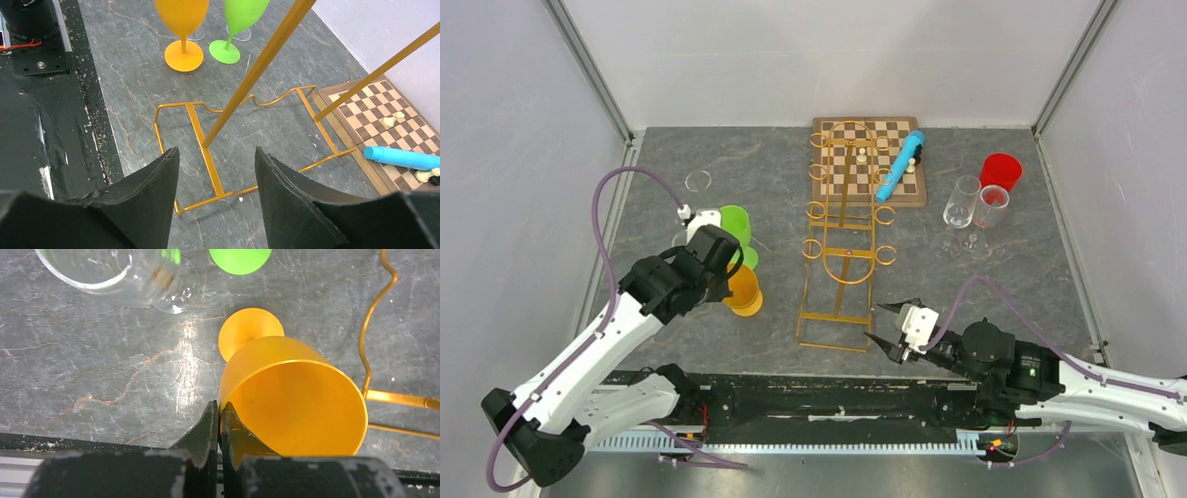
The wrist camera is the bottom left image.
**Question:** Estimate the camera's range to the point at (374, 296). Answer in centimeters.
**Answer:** 29.0 cm

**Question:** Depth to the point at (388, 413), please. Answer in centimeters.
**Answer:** 31.6 cm

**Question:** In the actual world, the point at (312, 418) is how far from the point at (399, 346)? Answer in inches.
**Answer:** 8.4 in

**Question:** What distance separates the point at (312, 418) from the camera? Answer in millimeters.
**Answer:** 170 mm

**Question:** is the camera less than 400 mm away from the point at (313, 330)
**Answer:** yes

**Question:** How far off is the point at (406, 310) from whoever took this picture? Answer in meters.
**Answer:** 0.291 m

